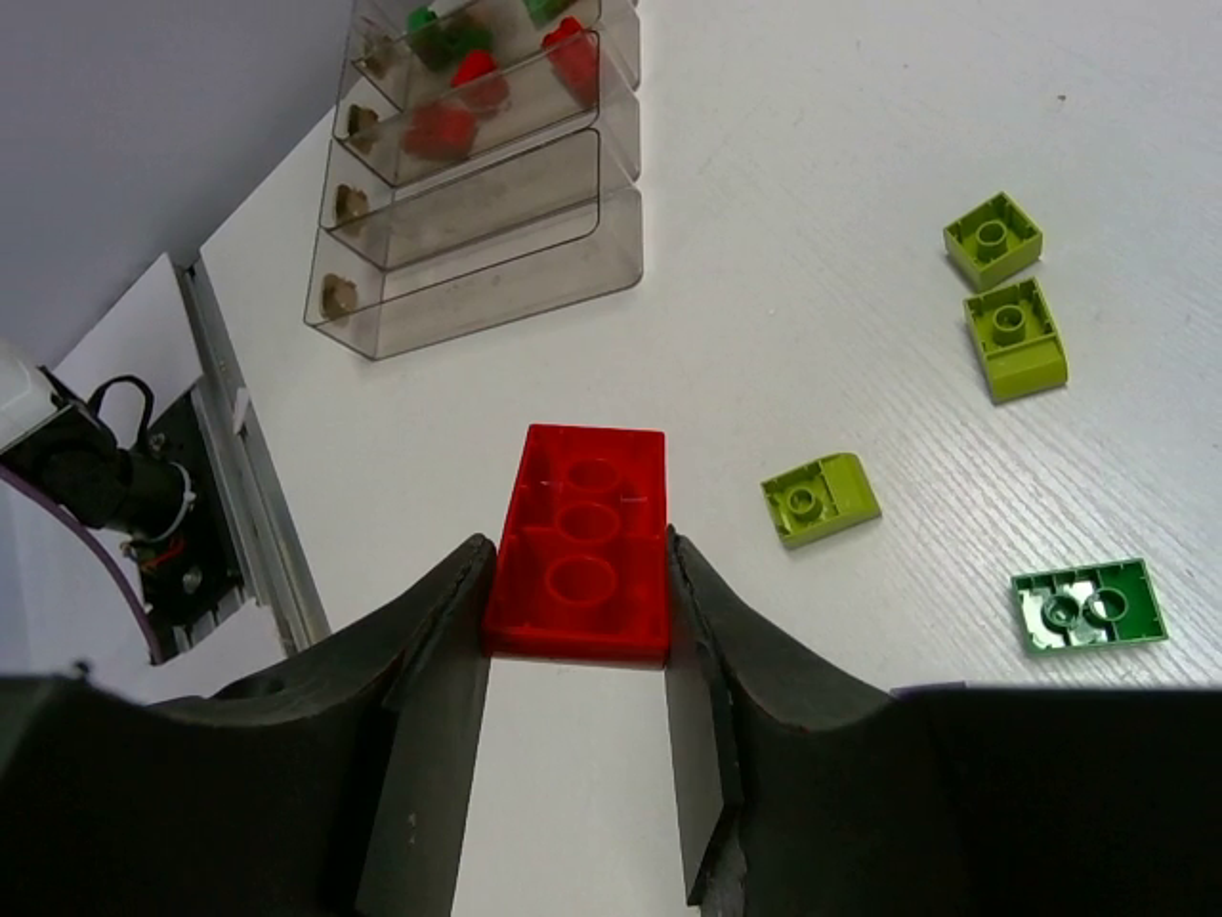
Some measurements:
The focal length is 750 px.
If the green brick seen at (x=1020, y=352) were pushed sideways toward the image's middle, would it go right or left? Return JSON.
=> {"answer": "left"}
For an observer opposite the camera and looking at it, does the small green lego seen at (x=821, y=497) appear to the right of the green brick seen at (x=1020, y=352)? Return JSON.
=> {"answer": "yes"}
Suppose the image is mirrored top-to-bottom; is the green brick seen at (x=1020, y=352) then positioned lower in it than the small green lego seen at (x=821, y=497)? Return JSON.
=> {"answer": "yes"}
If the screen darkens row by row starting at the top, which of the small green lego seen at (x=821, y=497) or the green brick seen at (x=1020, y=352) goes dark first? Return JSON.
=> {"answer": "the green brick"}
